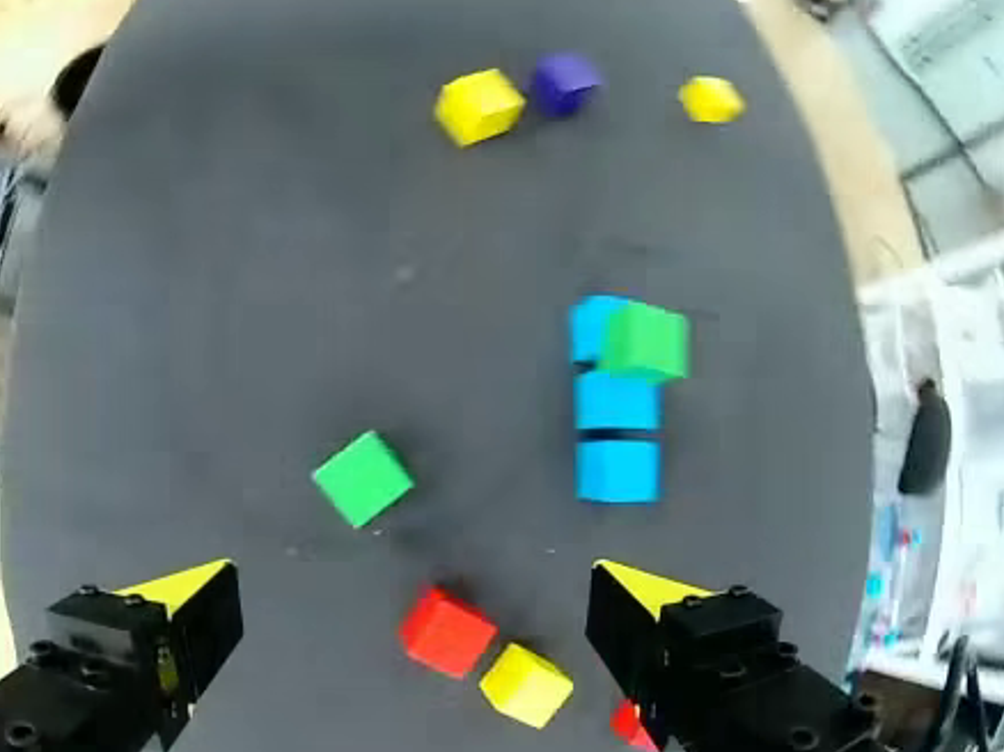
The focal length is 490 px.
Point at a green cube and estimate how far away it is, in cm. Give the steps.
Location: (363, 478)
Edges: (333, 502), (393, 456)
Size in the image = √((393 − 333)² + (502 − 456)²) = 76 px
Actual size ≈ 3.1 cm
Depth = focal length × actual size ÷ size in the image = 490 × 3.1 ÷ 76 = 20.0 cm
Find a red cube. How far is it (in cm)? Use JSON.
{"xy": [445, 633], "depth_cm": 19.5}
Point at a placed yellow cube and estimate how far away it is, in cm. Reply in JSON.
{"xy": [709, 99], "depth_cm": 29.1}
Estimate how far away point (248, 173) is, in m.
0.231
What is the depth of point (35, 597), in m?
0.182
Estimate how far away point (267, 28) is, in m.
0.244
